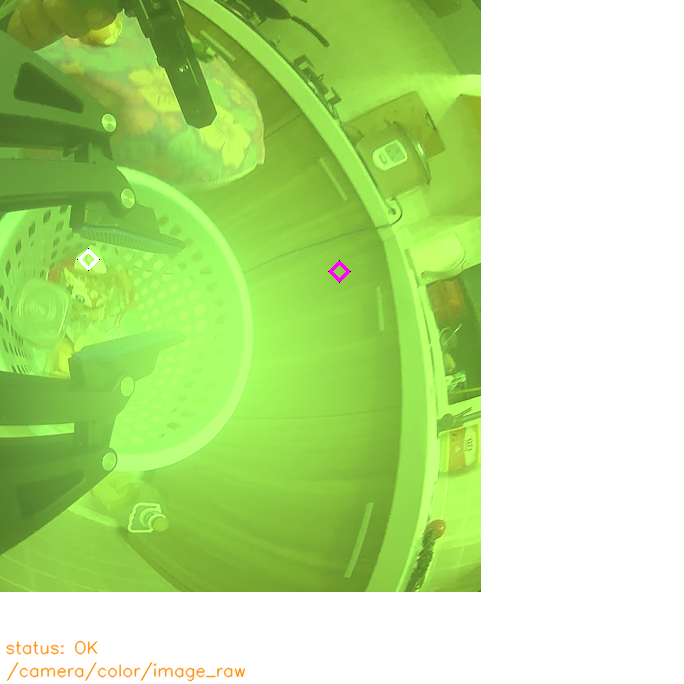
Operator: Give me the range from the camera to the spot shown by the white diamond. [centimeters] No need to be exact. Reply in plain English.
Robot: About 27 cm.
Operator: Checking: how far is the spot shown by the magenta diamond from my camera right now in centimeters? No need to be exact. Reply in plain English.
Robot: Roughly 76 cm from the viewpoint.
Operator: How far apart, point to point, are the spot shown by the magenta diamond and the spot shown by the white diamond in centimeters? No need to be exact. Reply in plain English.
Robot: It comes to 70 cm.
